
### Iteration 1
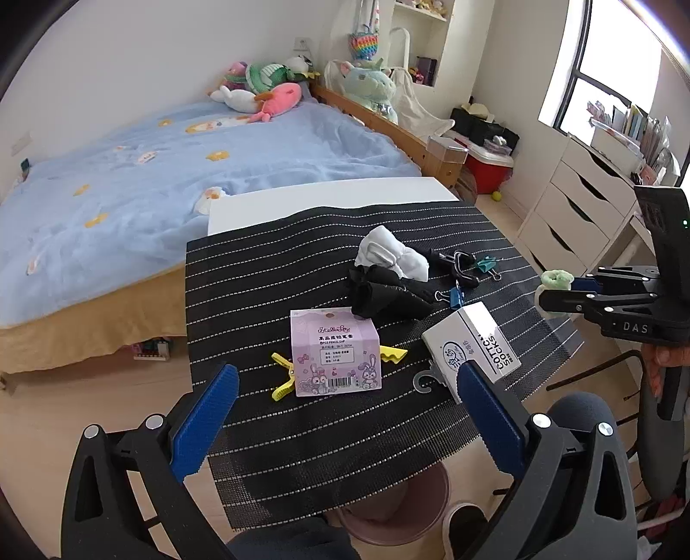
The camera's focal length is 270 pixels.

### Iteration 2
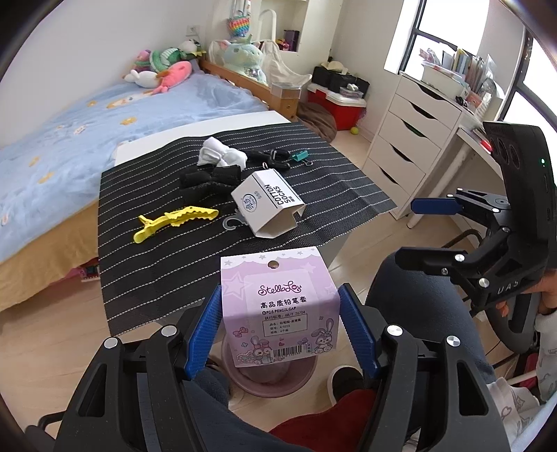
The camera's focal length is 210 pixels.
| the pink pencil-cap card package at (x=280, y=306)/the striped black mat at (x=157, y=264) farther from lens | the striped black mat |
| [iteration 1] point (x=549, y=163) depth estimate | 108.8 centimeters |
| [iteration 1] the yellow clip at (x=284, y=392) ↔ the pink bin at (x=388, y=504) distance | 50.4 centimeters |
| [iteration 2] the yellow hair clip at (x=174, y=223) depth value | 22.9 centimeters |
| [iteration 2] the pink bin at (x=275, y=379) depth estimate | 49.6 centimeters |
